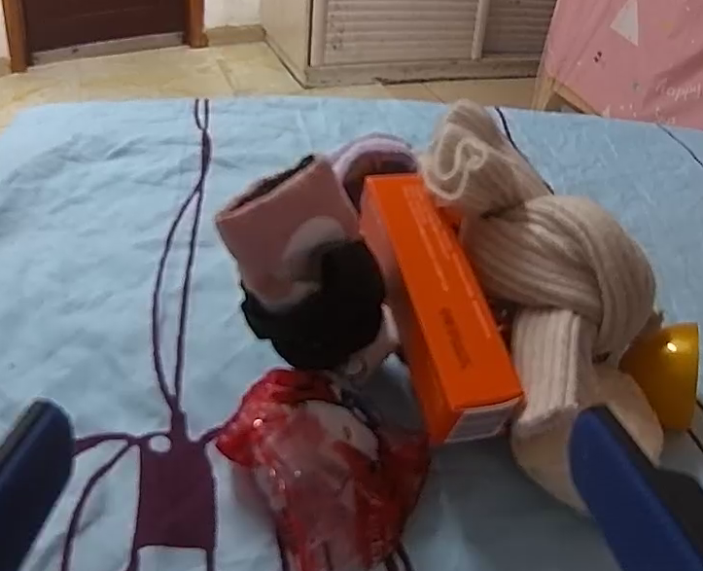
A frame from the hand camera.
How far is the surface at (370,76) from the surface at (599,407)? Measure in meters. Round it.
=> ~2.35 metres
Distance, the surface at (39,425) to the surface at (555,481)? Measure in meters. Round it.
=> ~0.14 metres
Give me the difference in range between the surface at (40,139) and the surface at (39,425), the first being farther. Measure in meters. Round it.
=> ~0.24 metres
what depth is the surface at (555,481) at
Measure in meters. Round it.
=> ~0.17 metres
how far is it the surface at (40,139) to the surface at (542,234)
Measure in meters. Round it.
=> ~0.30 metres
